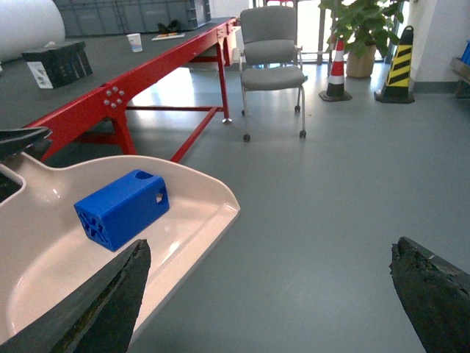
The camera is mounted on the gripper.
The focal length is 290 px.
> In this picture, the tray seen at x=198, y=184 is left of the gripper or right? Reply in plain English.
Horizontally, the tray seen at x=198, y=184 is offset from the gripper to the left.
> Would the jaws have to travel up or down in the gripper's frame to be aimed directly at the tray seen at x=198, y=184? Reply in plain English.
In the tool frame, pointing straight at the tray seen at x=198, y=184 requires the gripper to move down.
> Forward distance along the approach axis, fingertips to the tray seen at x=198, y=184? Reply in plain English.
To be level with the tray seen at x=198, y=184, the gripper must still advance 21.3 centimetres.
